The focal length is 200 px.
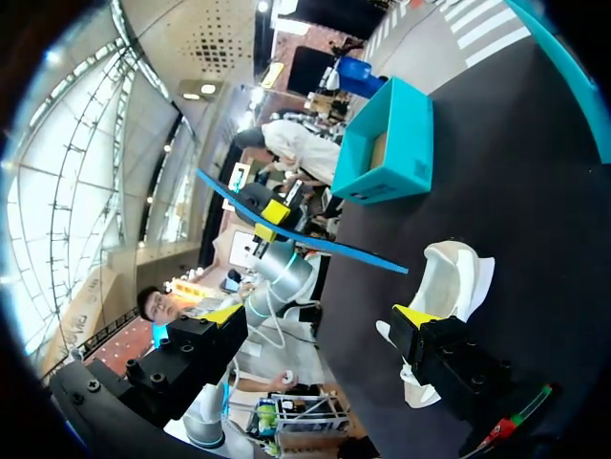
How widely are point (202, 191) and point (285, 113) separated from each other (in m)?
4.232

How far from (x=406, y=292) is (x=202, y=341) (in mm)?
444

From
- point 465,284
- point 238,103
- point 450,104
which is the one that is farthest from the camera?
point 238,103

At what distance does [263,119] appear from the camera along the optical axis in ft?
18.204

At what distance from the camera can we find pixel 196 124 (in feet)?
16.067

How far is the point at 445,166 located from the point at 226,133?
703.4cm

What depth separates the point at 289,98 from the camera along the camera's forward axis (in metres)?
5.241

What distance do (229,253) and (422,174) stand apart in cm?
712.2

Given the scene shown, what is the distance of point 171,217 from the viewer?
17.398 feet

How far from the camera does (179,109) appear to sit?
412.4 cm

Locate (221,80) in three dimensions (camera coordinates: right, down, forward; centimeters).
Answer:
(-307.9, -489.8, 441.4)

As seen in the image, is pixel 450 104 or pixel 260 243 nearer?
pixel 260 243

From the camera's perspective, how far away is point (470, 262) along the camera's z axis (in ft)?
0.703

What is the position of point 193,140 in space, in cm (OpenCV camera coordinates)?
(-413.4, -313.1, 513.1)

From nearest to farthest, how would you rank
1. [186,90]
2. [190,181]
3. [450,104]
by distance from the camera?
[450,104] < [186,90] < [190,181]

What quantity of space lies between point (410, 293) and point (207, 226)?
7.596m

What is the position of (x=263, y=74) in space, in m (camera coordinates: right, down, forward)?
(-1.734, -5.072, 4.655)

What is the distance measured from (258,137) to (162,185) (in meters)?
5.376

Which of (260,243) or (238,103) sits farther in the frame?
(238,103)

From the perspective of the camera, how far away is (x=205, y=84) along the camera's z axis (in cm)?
423.0

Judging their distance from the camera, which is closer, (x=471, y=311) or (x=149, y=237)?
(x=471, y=311)

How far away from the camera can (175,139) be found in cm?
445.0

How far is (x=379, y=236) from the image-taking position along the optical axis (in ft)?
1.966
